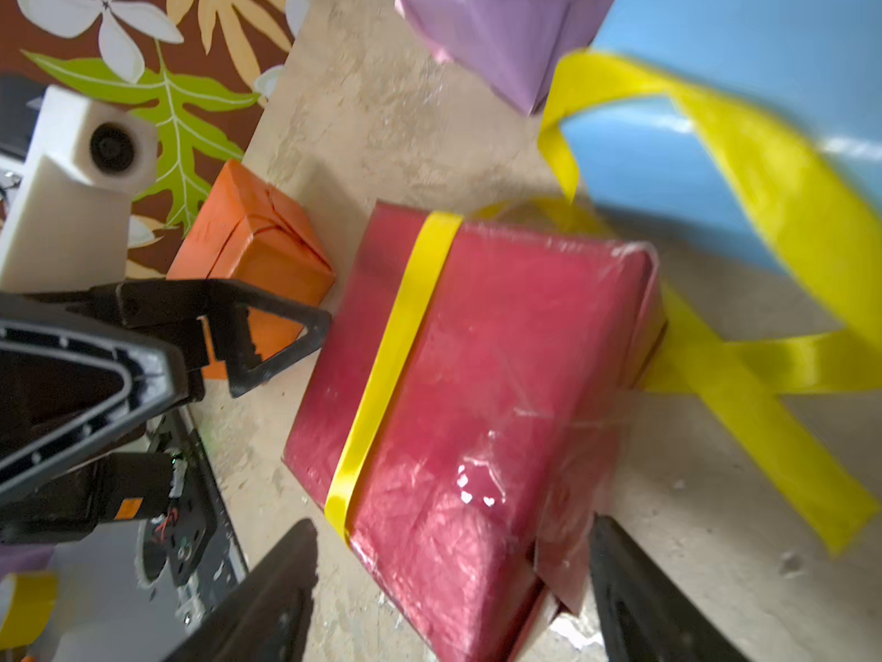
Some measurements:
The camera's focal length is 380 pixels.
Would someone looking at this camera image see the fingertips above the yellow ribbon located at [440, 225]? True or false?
false
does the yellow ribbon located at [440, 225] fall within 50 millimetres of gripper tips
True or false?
false
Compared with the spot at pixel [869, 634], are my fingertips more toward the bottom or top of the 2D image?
top
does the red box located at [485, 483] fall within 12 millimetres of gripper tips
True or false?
false
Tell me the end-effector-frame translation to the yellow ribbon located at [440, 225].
6 millimetres to the left / 52 millimetres up / 94 millimetres forward
